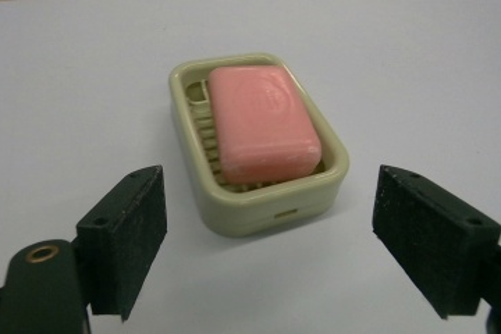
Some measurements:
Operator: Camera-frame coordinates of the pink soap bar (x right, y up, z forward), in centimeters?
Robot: [1.6, 0.9, 15.3]
